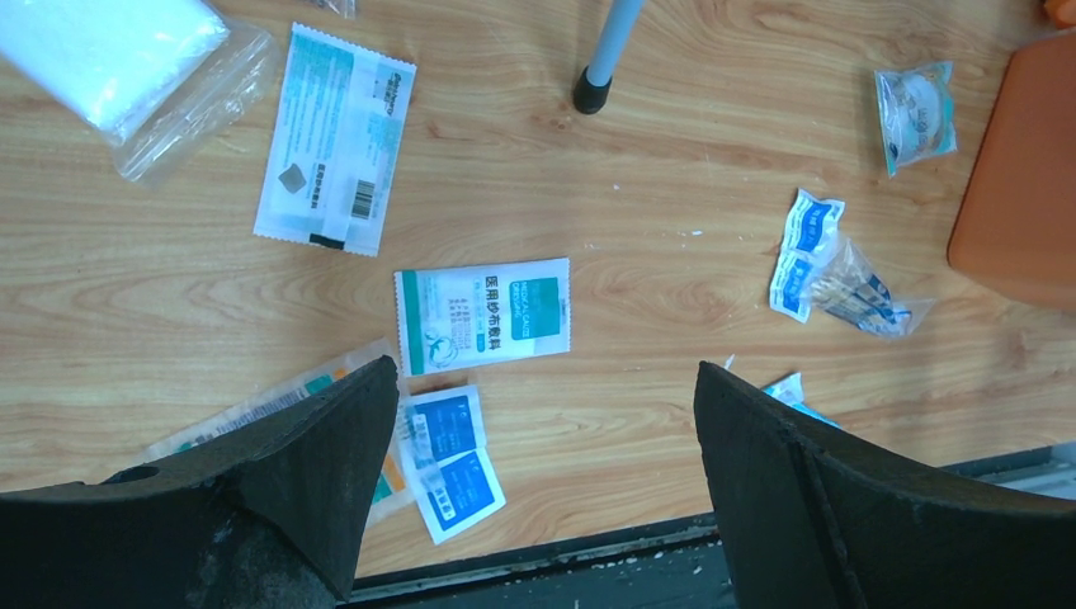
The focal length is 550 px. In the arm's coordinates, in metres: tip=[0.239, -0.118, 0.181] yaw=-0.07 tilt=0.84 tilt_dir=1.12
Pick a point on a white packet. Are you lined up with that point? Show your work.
White packet: at (480, 314)
Going straight down, the gripper lands at: (424, 302)
Error right in the image ≈ 0.032 m
Error up in the image ≈ -0.008 m
Image right, in the arm's axes = (cos(yaw), sin(yaw)) = (cos(-0.07), sin(-0.07)) = (0.998, -0.070)
Image up, in the arm's axes = (-sin(yaw), cos(yaw)) = (0.070, 0.998)
Move = error right * image right + error up * image up = 0.032 * (0.998, -0.070) + (-0.008) * (0.070, 0.998) = (0.031, -0.010) m
New position = tip + move = (0.239, -0.118) + (0.031, -0.010) = (0.270, -0.128) m
Length of the move = sqrt(0.031^2 + (-0.010)^2) = 0.033 m
Lined up (within 0.02 m)? 0.033 >= 0.02, so no
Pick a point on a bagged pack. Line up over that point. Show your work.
Bagged pack: at (912, 91)
Going straight down, the gripper lands at: (424, 302)
Error right in the image ≈ 0.367 m
Error up in the image ≈ 0.152 m
Image right, in the arm's axes = (cos(yaw), sin(yaw)) = (cos(-0.07), sin(-0.07)) = (0.998, -0.070)
Image up, in the arm's axes = (-sin(yaw), cos(yaw)) = (0.070, 0.998)
Move = error right * image right + error up * image up = 0.367 * (0.998, -0.070) + 0.152 * (0.070, 0.998) = (0.377, 0.126) m
New position = tip + move = (0.239, -0.118) + (0.377, 0.126) = (0.616, 0.008) m
Length of the move = sqrt(0.377^2 + 0.126^2) = 0.397 m
Lined up already (within 0.02 m)? 0.397 >= 0.02, so no
